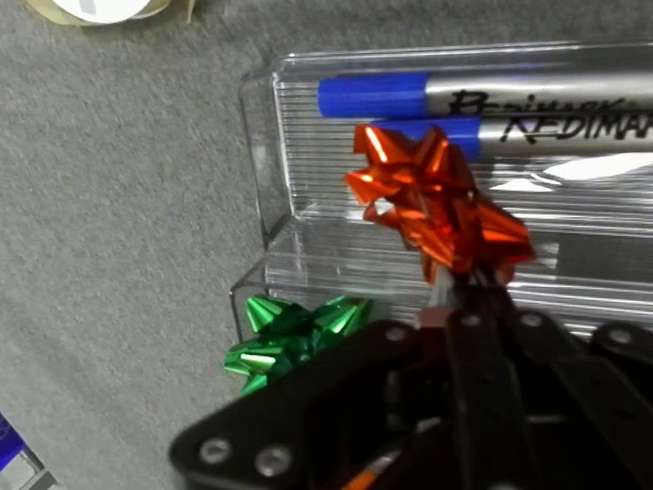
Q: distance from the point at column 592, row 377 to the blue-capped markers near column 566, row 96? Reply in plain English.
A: Estimated: 0.125 meters.
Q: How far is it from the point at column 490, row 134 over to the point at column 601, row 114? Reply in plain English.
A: Close to 0.040 meters.
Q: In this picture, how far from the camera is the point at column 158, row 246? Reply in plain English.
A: Approximately 0.320 meters.
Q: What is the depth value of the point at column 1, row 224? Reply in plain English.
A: It's about 0.363 meters away.
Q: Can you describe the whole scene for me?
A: A black gripper is at a shiny red-orange bow above a clear plastic tray on a grey surface. The tray has two silver markers with blue caps lying in it, and a shiny green bow sits at its lower left corner. Parts of other items show at the left edge of the view, including a round white and tan one at the top.
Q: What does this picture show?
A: It shows a close view of a black gripper with a shiny red-orange bow over a clear tray that holds blue-capped markers, with a green bow nearby.
